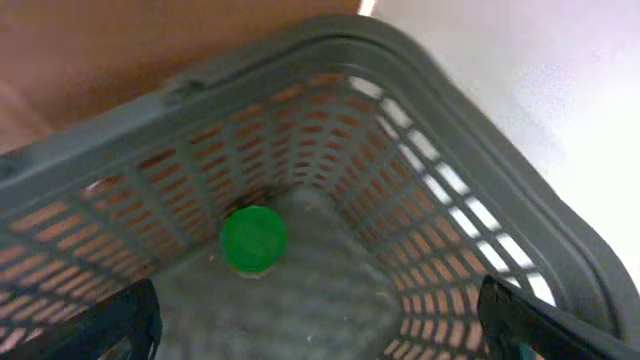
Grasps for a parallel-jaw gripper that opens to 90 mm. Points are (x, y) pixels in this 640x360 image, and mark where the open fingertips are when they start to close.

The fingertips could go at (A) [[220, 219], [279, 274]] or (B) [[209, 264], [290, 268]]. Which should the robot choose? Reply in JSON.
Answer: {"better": "B", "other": "blocked"}

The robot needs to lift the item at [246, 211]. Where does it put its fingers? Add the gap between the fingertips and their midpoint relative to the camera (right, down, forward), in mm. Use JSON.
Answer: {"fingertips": [[228, 276], [288, 227]], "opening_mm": 82, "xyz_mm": [-67, 77, 356]}

